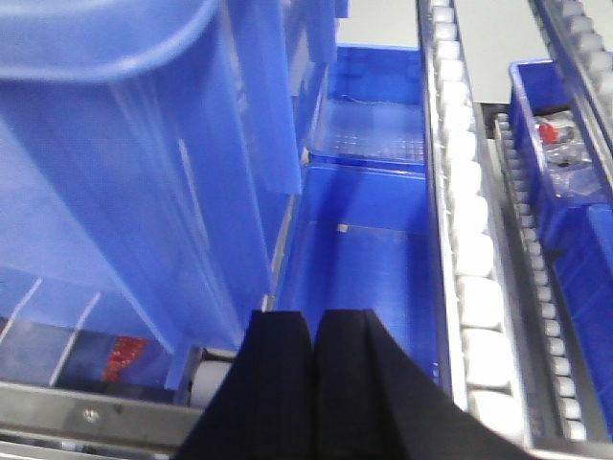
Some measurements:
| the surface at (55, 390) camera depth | 11.4 inches |
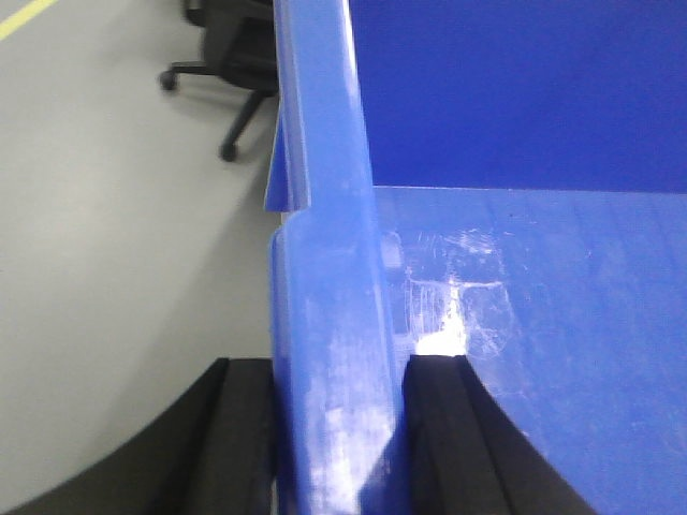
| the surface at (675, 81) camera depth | 11.0 inches |
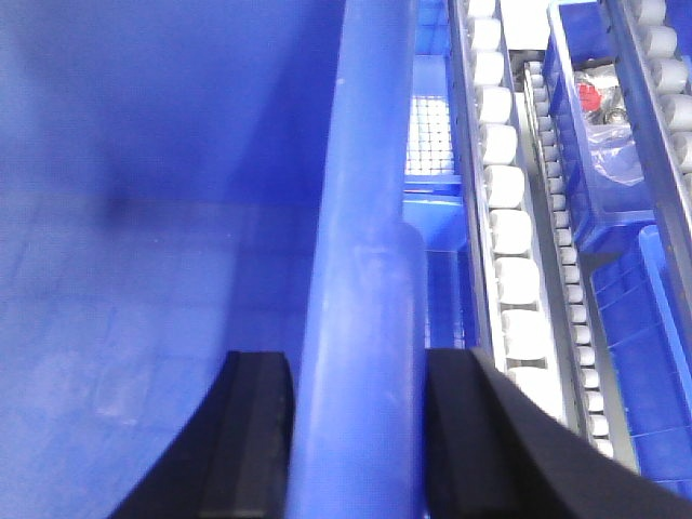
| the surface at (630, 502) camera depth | 2.5 inches |
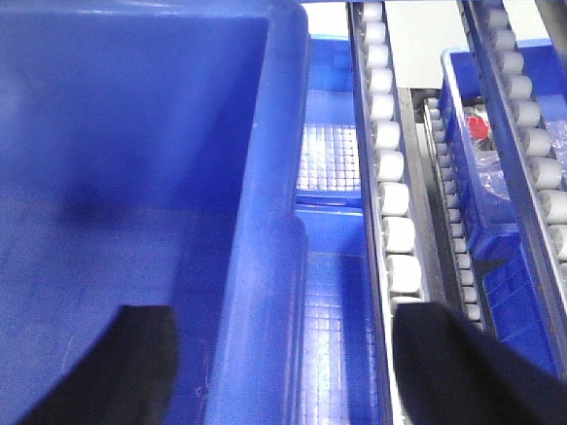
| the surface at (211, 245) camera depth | 13.9 inches |
